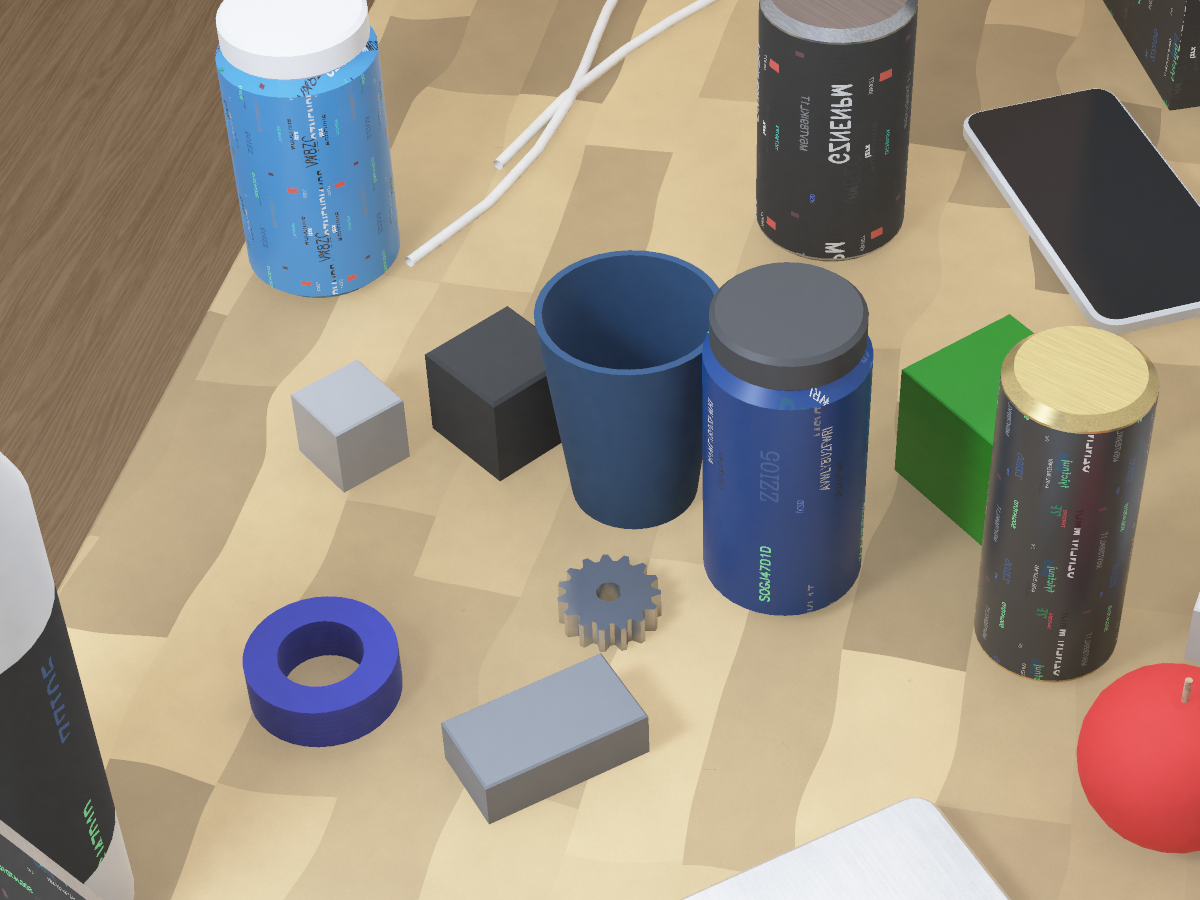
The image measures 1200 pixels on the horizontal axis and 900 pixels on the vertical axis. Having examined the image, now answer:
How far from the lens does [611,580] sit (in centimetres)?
93.8

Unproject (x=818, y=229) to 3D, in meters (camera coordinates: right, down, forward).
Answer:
(0.095, -0.096, 1.073)

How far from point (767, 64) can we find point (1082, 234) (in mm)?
164

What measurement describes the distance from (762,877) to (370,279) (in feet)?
1.186

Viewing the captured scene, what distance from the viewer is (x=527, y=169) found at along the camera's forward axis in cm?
114.5

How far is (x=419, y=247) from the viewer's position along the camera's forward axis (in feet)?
3.607

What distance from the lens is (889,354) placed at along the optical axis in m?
1.044

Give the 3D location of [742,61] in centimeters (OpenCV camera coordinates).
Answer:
(6.9, -18.9, 120.2)

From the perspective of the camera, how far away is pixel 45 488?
77.70 inches

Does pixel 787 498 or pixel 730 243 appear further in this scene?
pixel 730 243

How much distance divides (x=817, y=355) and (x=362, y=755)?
220mm

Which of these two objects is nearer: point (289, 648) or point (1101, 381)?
point (1101, 381)

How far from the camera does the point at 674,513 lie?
0.975 m

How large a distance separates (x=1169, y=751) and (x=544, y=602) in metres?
0.251

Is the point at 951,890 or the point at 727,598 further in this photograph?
the point at 727,598

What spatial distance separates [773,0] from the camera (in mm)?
1022

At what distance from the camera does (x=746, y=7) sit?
123.5 cm
